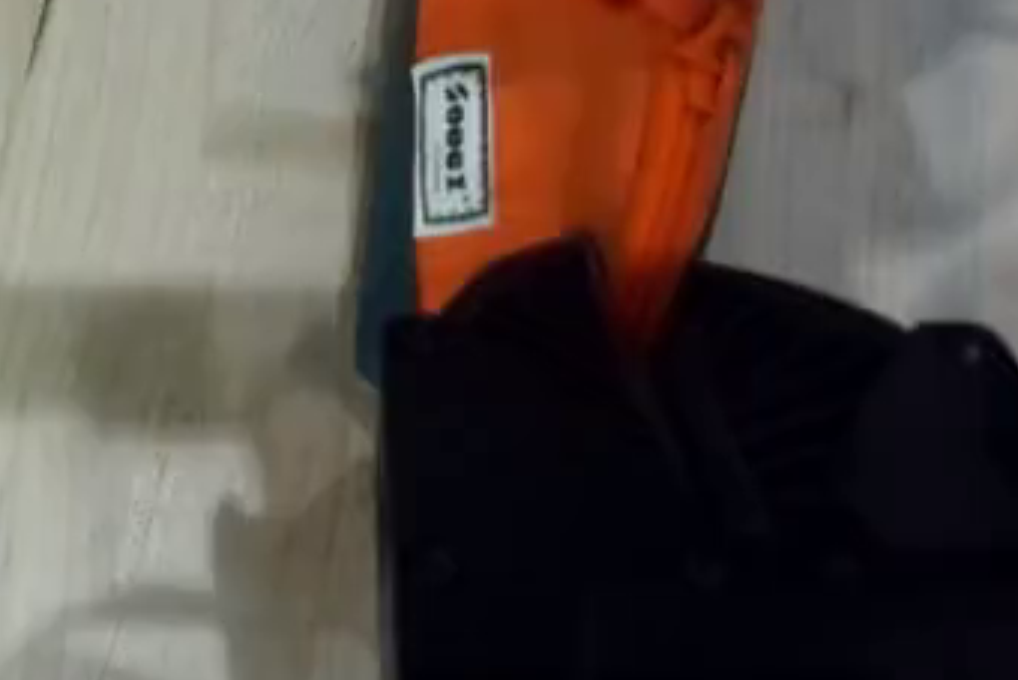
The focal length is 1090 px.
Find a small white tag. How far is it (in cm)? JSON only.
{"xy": [450, 79], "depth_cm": 21.0}
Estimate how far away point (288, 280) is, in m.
0.263
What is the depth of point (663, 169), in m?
0.178
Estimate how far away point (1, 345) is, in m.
0.251
